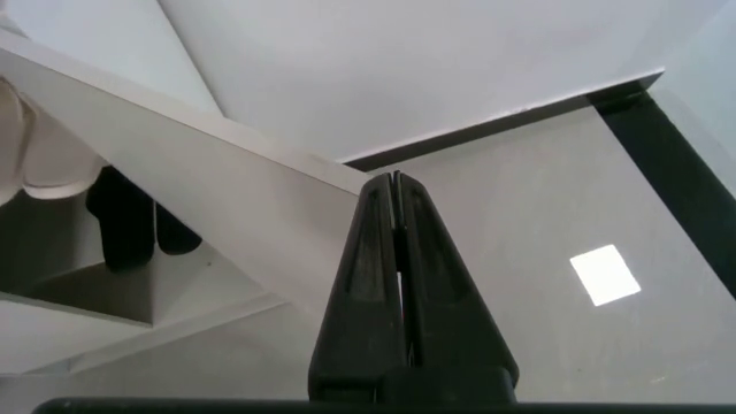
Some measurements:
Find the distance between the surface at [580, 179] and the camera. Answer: It's about 1035 millimetres away.
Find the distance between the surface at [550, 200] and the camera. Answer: It's about 1018 millimetres away.
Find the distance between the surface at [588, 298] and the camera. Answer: It's about 925 millimetres away.
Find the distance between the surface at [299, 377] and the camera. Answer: It's about 871 millimetres away.
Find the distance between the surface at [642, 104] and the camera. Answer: It's about 1109 millimetres away.
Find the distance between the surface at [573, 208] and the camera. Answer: It's about 1007 millimetres away.
